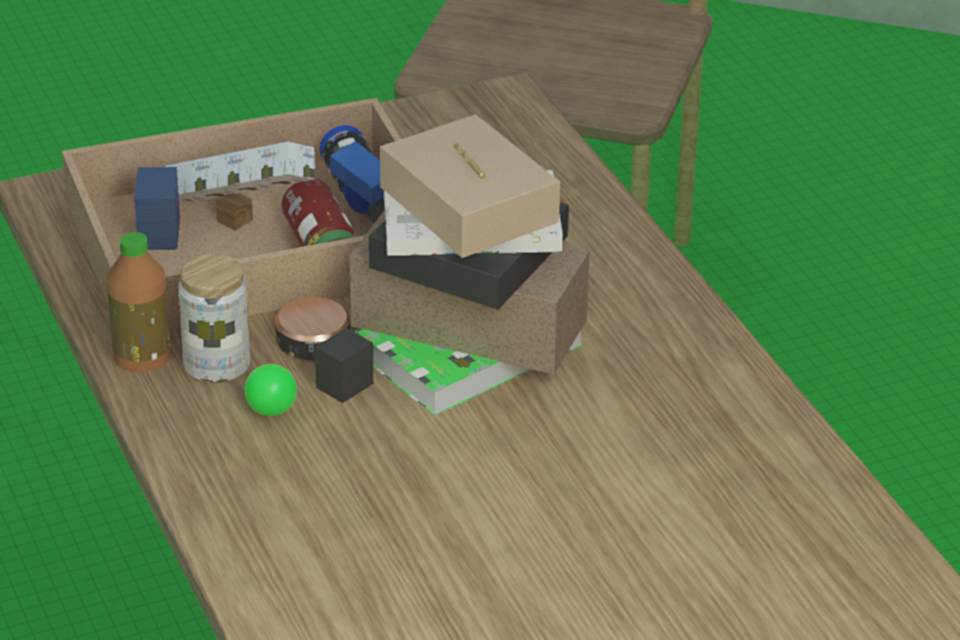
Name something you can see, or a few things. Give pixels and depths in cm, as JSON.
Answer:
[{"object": "jar", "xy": [214, 318], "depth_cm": 293.4}, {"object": "can", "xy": [308, 325], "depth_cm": 302.4}]

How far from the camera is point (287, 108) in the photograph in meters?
5.047

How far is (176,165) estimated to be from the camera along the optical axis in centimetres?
324.6

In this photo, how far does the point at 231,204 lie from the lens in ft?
10.586

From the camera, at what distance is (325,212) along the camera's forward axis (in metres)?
3.154

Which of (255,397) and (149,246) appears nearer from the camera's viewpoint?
(255,397)

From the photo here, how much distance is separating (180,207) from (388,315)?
1.335 feet

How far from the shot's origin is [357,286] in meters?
2.990

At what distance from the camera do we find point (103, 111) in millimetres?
5030

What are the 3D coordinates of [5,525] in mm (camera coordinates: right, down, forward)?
(-718, 311, 4048)

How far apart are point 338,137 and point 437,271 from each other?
459 millimetres

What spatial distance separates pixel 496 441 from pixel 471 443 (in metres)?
0.028

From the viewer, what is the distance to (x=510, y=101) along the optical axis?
3.496 metres

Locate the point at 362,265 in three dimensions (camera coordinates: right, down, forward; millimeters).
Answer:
(-131, -61, 2971)

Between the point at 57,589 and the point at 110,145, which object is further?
the point at 57,589

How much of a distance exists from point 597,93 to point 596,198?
3.030ft

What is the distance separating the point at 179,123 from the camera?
196.80 inches

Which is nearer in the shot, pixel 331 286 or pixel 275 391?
pixel 275 391
